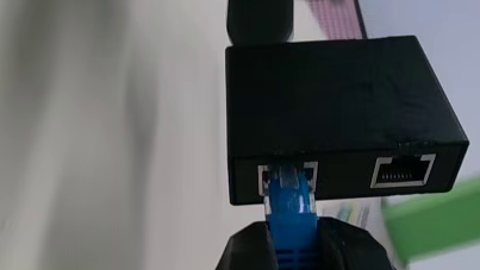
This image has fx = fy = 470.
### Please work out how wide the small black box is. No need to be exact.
about 58 millimetres

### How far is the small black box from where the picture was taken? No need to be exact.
about 120 millimetres

